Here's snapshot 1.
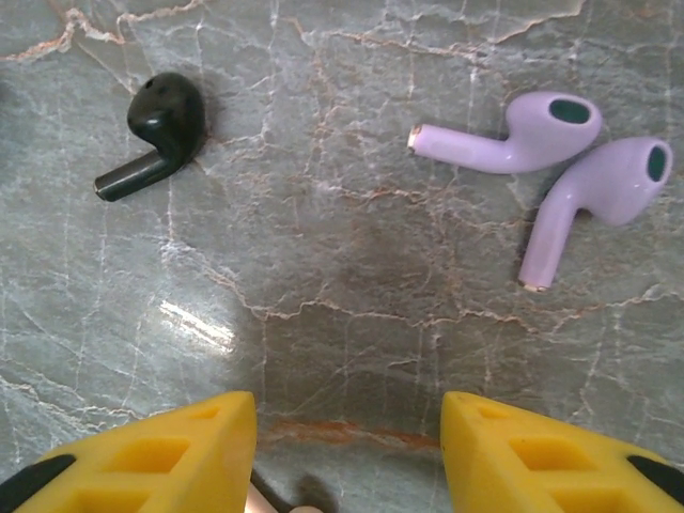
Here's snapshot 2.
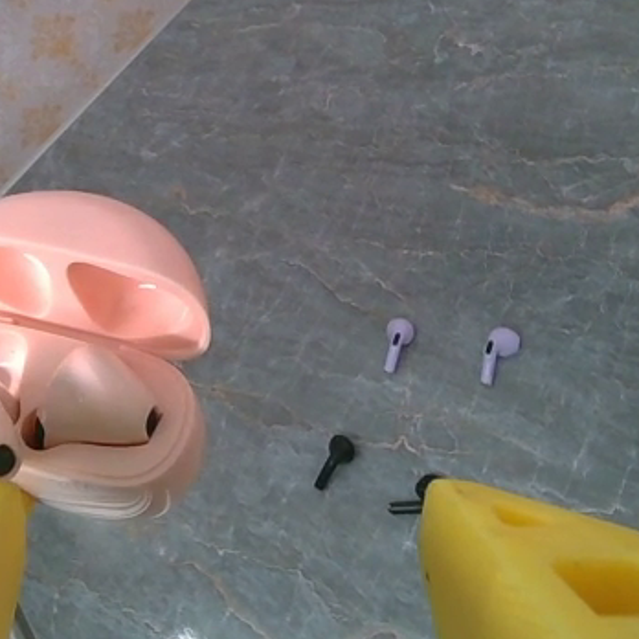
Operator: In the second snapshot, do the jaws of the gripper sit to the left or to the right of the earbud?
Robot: Left
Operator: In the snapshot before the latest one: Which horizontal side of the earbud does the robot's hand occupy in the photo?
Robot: Right
